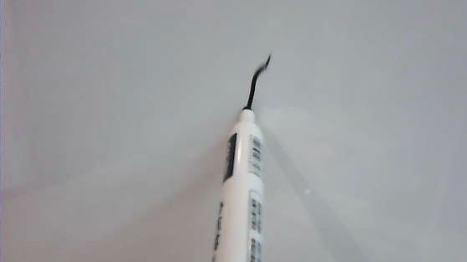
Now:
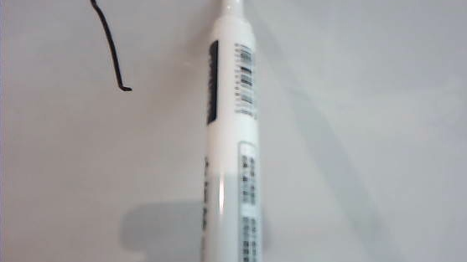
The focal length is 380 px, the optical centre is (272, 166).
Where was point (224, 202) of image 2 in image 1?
moved
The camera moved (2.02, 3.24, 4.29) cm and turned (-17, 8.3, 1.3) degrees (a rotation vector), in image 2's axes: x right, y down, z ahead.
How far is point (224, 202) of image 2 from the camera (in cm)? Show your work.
Same point in image 1: it moved, so can't triangulate
Depth ~ 10.5 cm
